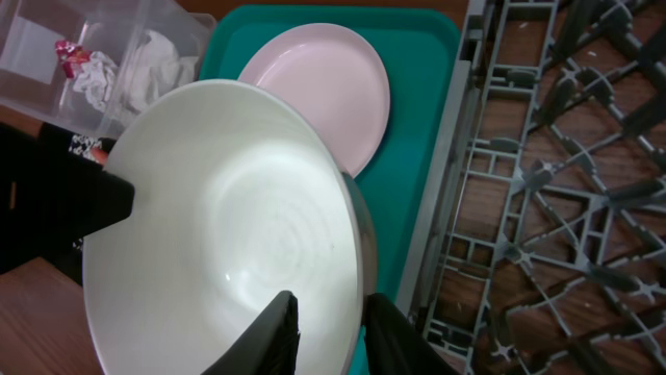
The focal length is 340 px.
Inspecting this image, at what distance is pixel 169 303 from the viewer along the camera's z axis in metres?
0.14

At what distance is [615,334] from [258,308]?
232 millimetres

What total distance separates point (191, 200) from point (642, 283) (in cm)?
28.1

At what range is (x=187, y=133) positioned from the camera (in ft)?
0.43

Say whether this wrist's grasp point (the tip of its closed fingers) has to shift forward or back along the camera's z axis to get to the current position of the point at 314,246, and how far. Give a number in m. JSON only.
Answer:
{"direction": "forward", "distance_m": 0.043}

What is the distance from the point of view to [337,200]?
0.13m

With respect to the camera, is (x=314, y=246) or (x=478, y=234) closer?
(x=314, y=246)

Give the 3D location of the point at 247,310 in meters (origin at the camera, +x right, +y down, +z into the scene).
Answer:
(-0.037, 0.055, 0.149)

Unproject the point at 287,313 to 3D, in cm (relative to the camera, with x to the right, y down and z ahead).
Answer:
(-1.1, 3.2, 8.5)

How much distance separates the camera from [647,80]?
240 millimetres

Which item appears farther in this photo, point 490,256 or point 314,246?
point 490,256

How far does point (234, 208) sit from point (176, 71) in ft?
1.13

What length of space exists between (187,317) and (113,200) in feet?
0.19

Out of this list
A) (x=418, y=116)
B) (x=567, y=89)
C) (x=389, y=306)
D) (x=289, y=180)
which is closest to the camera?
(x=389, y=306)

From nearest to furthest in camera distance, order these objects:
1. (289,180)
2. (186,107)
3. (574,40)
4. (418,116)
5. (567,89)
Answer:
(186,107), (289,180), (567,89), (574,40), (418,116)

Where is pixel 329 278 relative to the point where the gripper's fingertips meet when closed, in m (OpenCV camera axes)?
(0.000, 0.002, 0.038)

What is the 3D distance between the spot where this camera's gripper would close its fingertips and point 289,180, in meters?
0.06

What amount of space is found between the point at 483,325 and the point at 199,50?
442mm

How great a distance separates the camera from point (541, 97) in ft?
0.87

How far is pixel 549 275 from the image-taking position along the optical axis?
0.25 meters

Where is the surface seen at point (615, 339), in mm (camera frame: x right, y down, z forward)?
(188, 101, 220)

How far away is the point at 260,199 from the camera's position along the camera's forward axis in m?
0.15

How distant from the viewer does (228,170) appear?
0.15m

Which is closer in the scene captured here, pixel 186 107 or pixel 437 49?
pixel 186 107

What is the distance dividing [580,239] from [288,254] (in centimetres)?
21.3

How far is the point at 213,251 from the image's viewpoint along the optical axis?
156 millimetres

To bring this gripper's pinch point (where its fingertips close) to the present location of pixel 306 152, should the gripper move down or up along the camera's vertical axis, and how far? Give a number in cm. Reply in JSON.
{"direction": "up", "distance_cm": 4.8}
